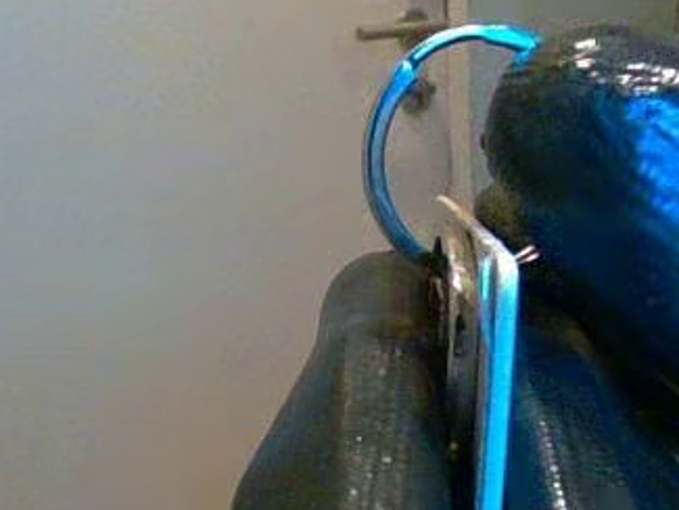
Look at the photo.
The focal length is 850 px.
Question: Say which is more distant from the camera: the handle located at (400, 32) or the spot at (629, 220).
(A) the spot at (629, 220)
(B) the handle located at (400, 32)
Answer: (B) the handle located at (400, 32)

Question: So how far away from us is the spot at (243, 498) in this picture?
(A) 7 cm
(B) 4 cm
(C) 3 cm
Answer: (A) 7 cm

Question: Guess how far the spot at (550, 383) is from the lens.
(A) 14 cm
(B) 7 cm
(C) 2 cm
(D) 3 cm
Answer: (B) 7 cm

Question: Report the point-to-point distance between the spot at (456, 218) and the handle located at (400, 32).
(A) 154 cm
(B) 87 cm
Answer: (B) 87 cm

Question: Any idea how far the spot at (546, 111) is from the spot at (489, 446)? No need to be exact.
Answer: 3 cm

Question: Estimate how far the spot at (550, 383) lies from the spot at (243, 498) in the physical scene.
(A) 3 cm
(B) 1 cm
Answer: (A) 3 cm

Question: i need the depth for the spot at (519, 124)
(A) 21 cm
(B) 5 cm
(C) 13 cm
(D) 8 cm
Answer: (D) 8 cm

